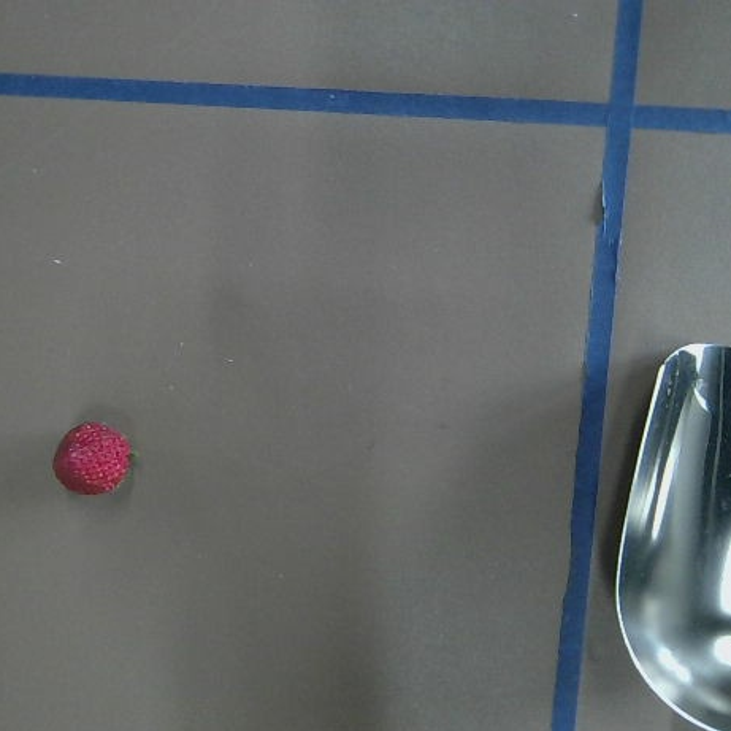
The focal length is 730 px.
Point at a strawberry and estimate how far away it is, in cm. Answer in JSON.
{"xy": [92, 455], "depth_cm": 30.4}
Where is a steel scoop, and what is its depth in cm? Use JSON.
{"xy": [723, 577], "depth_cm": 29.0}
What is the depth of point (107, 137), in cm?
32.8
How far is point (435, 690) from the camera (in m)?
0.32
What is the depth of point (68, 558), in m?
0.33
